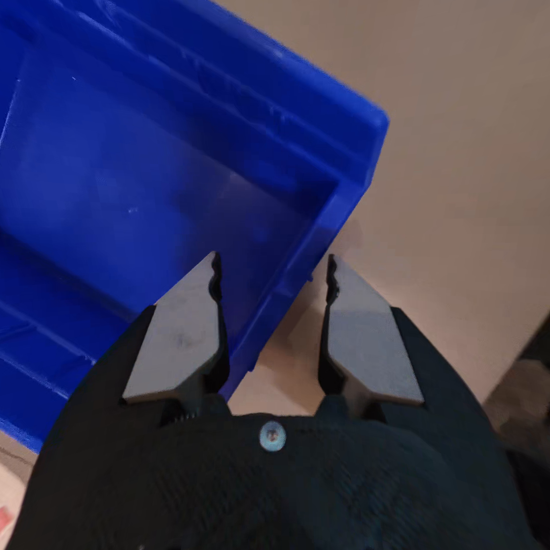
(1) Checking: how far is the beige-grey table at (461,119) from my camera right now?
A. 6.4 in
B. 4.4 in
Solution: A.
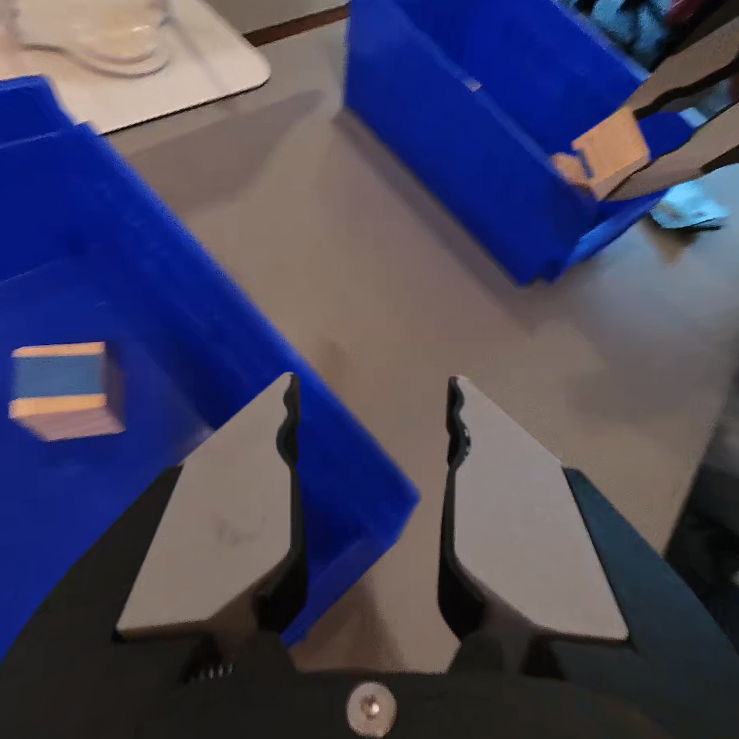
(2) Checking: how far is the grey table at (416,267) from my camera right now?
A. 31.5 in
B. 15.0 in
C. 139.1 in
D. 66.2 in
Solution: B.
